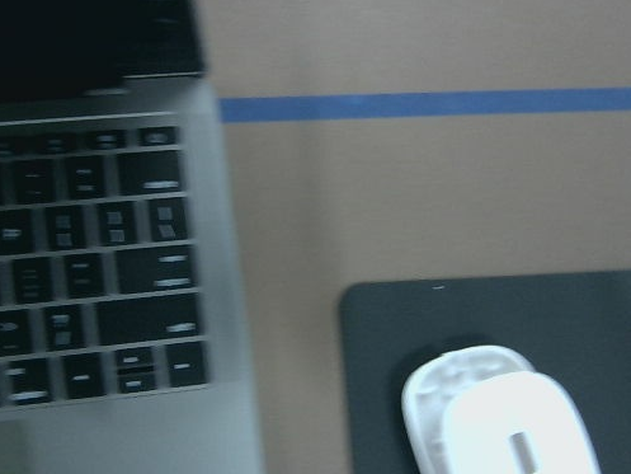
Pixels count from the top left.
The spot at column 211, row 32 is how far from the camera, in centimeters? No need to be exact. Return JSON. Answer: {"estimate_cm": 24}
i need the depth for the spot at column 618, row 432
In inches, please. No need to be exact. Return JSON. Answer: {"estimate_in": 10}
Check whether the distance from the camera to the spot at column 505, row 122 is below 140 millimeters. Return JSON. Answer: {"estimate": false}
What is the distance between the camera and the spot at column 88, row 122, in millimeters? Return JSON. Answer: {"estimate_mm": 222}
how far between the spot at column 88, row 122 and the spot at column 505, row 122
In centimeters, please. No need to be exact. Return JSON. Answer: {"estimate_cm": 17}
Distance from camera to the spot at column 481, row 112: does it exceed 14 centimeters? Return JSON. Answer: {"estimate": true}
